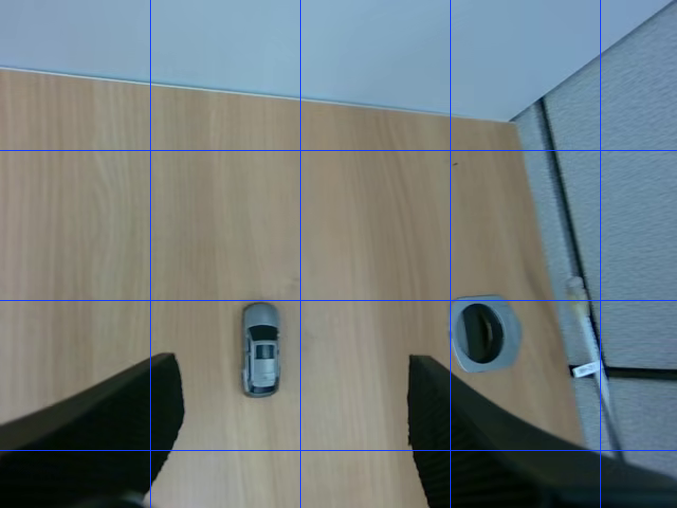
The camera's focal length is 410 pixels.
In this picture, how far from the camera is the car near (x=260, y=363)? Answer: That's 28.8 centimeters.
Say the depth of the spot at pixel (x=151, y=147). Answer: Estimated at 31.4 centimeters.
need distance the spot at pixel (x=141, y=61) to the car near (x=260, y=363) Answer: They're about 23.4 centimeters apart.
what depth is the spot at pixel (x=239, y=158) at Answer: The spot at pixel (x=239, y=158) sits about 33.7 centimeters away.
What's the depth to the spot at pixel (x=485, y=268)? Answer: About 40.1 centimeters.
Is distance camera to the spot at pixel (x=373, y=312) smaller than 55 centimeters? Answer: Yes.
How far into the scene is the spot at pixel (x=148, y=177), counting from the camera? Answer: It's roughly 30.9 centimeters from the lens.
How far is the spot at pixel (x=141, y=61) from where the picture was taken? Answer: Close to 29.4 centimeters.
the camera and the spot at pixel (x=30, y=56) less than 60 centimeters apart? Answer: Yes.
